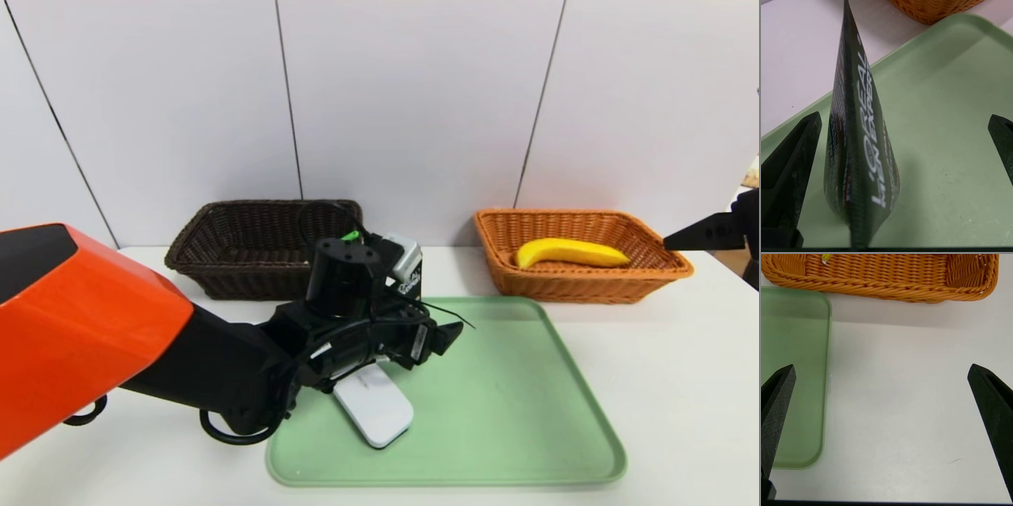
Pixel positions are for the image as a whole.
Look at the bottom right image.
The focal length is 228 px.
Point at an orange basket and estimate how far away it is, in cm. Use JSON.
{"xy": [880, 287], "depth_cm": 27.9}
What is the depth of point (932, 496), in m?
0.34
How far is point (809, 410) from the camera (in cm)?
34.0
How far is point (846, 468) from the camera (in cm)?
33.4
